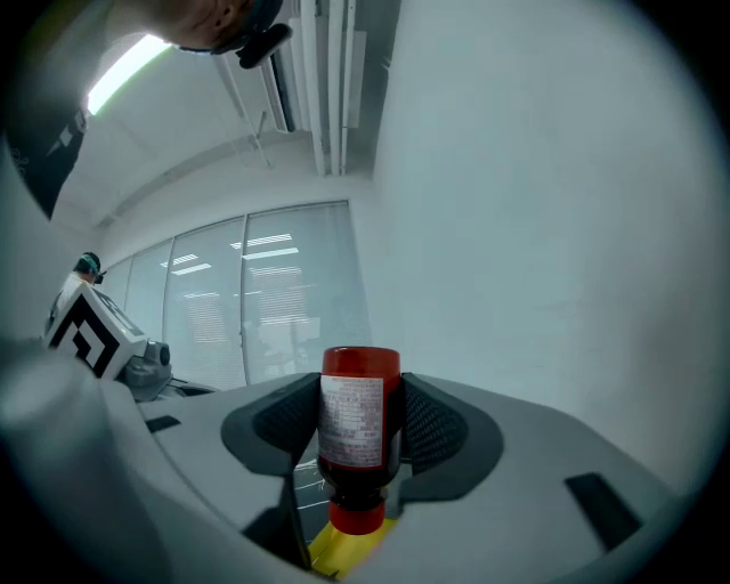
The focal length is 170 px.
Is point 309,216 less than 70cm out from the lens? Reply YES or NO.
NO
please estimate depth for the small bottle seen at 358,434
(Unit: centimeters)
7.0cm
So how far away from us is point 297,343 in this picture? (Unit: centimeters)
133.5cm
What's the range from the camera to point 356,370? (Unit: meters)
0.077m
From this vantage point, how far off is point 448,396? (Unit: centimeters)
5.9cm
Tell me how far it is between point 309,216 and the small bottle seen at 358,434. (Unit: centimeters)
184.9cm
